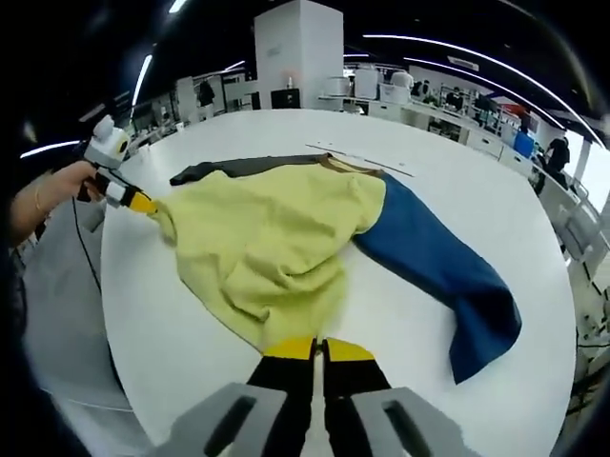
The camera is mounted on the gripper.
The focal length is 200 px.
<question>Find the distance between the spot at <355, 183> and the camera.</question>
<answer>27.2 centimetres</answer>
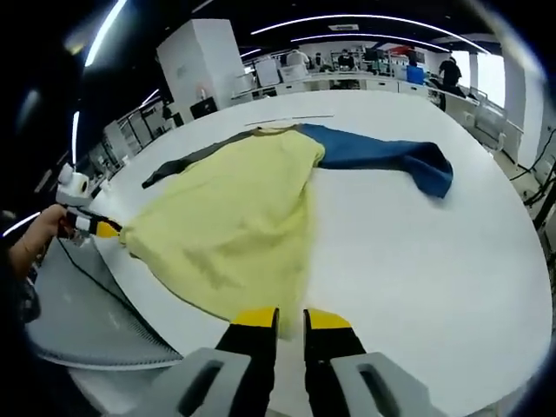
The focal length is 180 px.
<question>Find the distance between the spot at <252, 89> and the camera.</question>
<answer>211.1 centimetres</answer>
